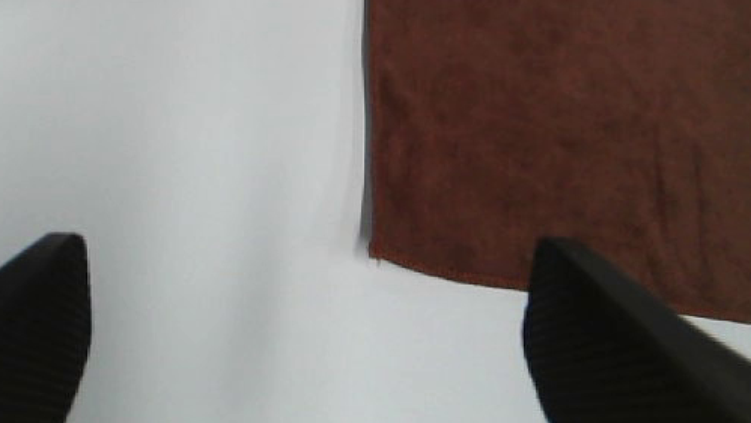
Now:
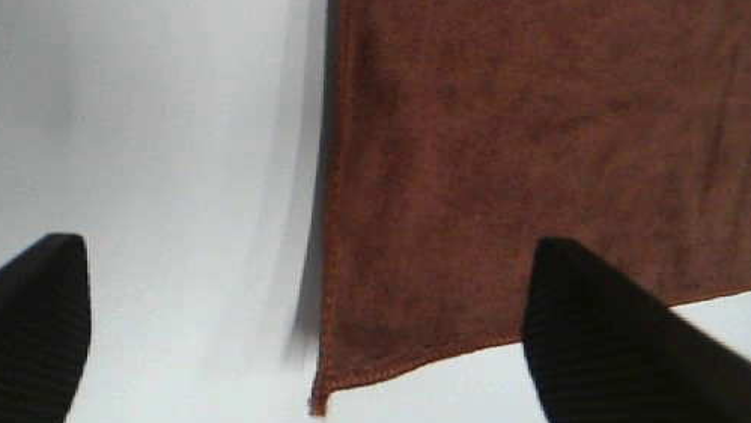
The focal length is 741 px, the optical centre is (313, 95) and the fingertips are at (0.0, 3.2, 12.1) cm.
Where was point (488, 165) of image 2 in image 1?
[474, 162]
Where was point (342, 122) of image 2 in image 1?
[376, 115]
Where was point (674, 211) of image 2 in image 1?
[638, 230]
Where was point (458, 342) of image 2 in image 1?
[472, 275]
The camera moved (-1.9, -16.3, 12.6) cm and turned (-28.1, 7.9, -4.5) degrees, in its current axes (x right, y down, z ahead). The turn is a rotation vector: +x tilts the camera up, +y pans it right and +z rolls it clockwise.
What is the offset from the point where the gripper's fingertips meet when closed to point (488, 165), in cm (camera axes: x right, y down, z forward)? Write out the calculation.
Match in image 1: (474, 162)
Lens distortion: small
Corrected for the turn = (474, 162) rotated by (28.1, -7.9, 4.5) degrees = (385, -207)
Parallax in y = -207 - 165 = -372 px
Pixels from centre = -207 - 95 = -302 px
Depth = (focal length × move down - pixels from centre × move ahead) / parallax = (741 × (-16.3) - (-302) × 12.6) / (-372) = (-12078.3 - (-3805.2)) / (-372) = -8273.1 / (-372) = 22.2 cm
Right of the camera = (x - centre x) × depth / focal length = (488 - 313) × 22.2 / 741 = 5.2 cm
Down from the camera = (y - centre y) × depth / focal length = (165 - 95) × 22.2 / 741 = 2.1 cm
From the fingertips = (right, down, depth) - fingertips = (5.2, 2.1, 22.2) - (0.0, 3.2, 12.1) = (5.2, -1.1, 10.1) cm
Between the fingers? no
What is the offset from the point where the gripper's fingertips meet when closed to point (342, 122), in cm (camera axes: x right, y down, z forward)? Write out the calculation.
Match in image 1: (376, 115)
Lens distortion: small
Corrected for the turn = (376, 115) rotated by (28.1, -7.9, 4.5) degrees = (287, -274)
Parallax in y = -274 - 122 = -396 px
Pixels from centre = -274 - 95 = -369 px
Depth = (focal length × move down - pixels from centre × move ahead) / parallax = (741 × (-16.3) - (-369) × 12.6) / (-396) = (-12078.3 - (-4649.4)) / (-396) = -7428.9 / (-396) = 18.8 cm
Right of the camera = (x - centre x) × depth / focal length = (342 - 313) × 18.8 / 741 = 0.7 cm
Down from the camera = (y - centre y) × depth / focal length = (122 - 95) × 18.8 / 741 = 0.7 cm
From the fingertips = (right, down, depth) - fingertips = (0.7, 0.7, 18.8) - (0.0, 3.2, 12.1) = (0.7, -2.5, 6.7) cm
Between the fingers? no
